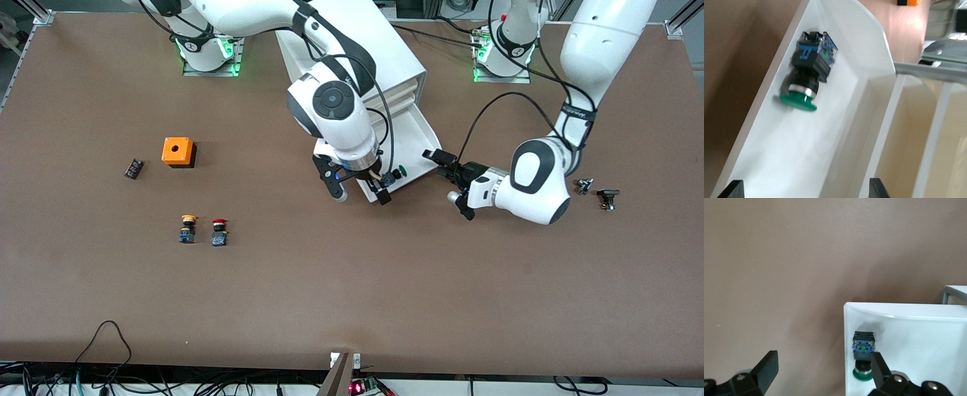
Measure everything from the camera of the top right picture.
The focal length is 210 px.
Question: In gripper-forward terms, how far away is the button at [807, 71] from the tips? Reply in plain English.
Answer: The forward distance from the fingertips along the tool axis to the button at [807, 71] is 2.3 inches.

Question: Which way should you move, and how far in each direction, so you point directly at the button at [807, 71]? Reply in plain English.
Answer: In the plane perpendicular to the gripper's axis, the tool must move to align with the button at [807, 71] by 0.1 inches to the left and 3.5 inches up.

Question: How far is the drawer at [809, 150] in front of your fingers, counting only the direction they point? Reply in plain English.
Answer: The gripper's remaining advance to be level with the drawer at [809, 150] is 4.8 inches.

